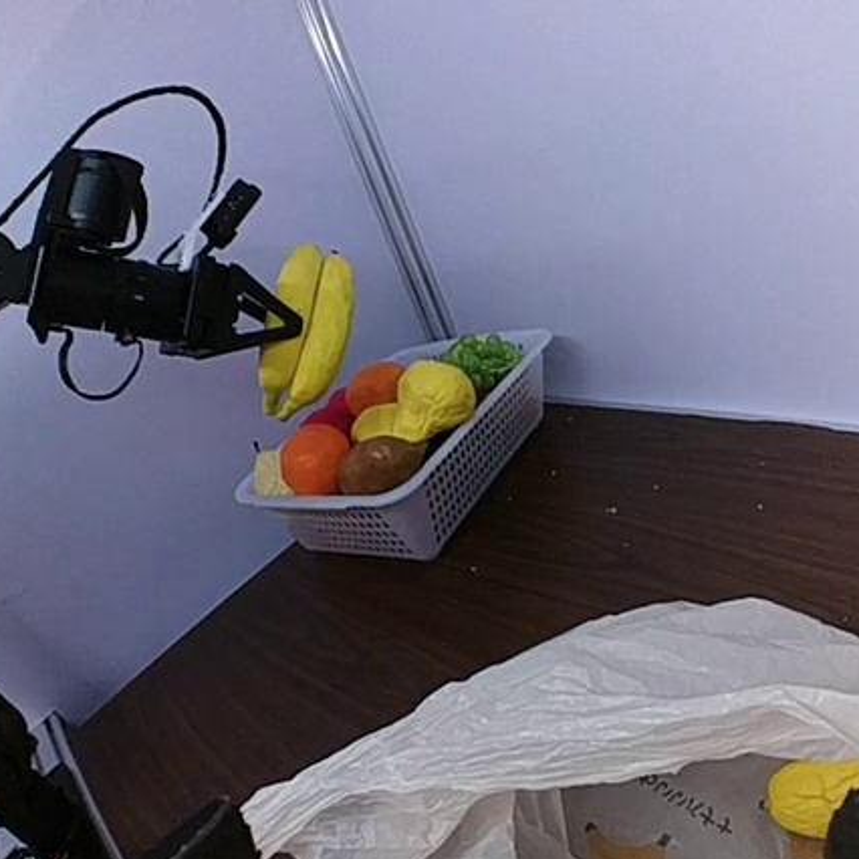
[request] Which direction, right or left, gets the bag at (684, 676) over to the yellow fruit at (815, 793)? Answer in JSON.
[reply] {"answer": "right"}
[request] Quick check: if the gripper pushes 7.8 cm straight ahead, do the fingertips go beyond the yellow fruit at (815, 793)? Answer in JSON.
[reply] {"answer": false}
[request] Would the gripper's fingertips pass the bag at (684, 676) on a forward move of 6 cm? Answer in JSON.
[reply] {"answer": false}
